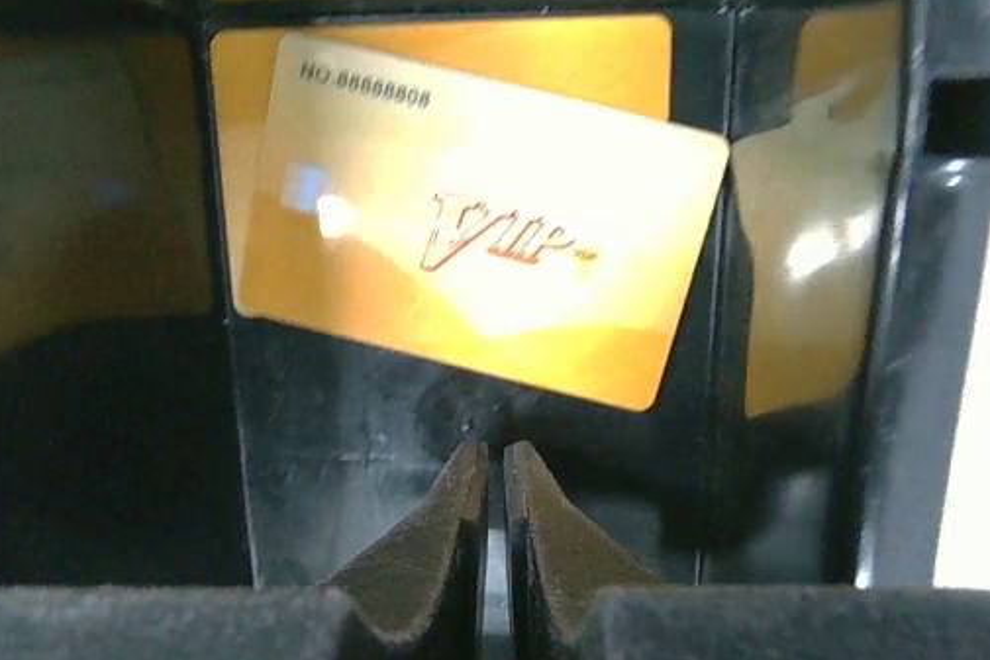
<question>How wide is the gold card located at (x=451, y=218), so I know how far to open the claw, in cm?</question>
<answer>5.5 centimeters</answer>
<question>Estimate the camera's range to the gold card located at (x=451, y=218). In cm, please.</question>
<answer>14.9 centimeters</answer>
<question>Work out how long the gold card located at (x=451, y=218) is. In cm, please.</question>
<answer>8.7 centimeters</answer>
